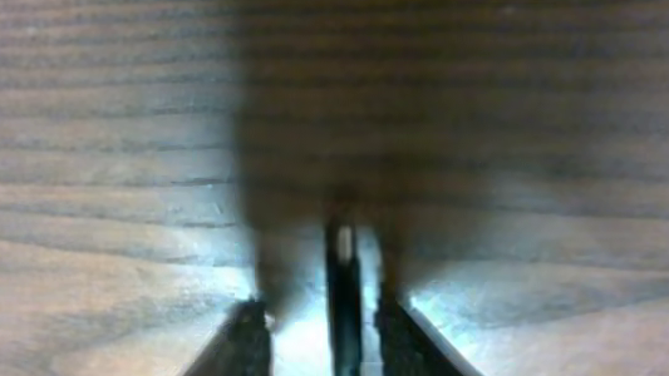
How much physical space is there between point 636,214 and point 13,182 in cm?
13.9

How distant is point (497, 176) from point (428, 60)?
0.03 m

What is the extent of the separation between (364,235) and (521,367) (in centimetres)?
5.4

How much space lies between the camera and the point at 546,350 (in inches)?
3.95

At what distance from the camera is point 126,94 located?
8.2cm

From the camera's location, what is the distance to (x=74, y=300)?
0.349 ft

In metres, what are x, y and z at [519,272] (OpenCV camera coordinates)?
(0.041, 0.019, 0.092)

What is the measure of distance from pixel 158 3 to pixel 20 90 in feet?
0.13

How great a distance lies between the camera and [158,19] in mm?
76

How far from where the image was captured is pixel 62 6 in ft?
0.25

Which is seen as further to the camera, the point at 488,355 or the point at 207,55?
the point at 488,355

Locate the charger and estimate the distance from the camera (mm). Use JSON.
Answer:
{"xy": [344, 280], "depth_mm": 96}

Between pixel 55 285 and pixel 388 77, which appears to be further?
pixel 55 285

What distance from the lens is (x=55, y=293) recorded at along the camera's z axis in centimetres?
10.6

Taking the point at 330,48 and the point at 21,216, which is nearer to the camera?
the point at 330,48

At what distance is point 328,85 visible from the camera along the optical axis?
0.259 feet

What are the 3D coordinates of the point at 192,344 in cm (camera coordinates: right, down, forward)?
(-3.9, 4.3, 11.0)

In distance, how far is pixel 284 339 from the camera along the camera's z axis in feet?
0.34
